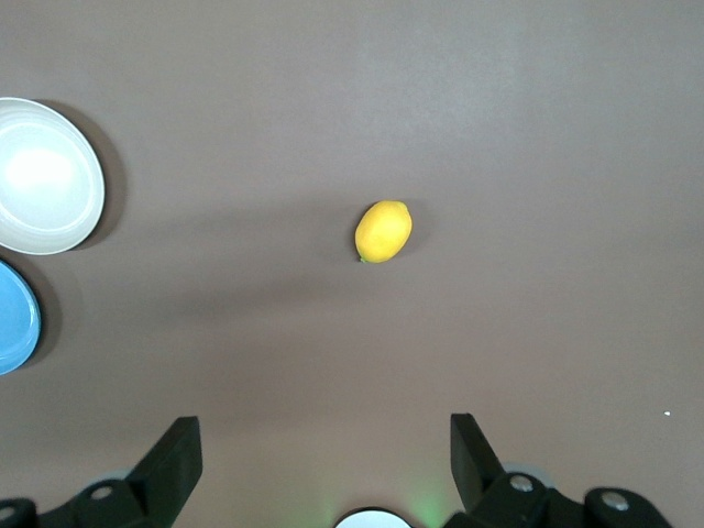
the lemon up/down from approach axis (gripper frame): up by 0.057 meters
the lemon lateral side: right
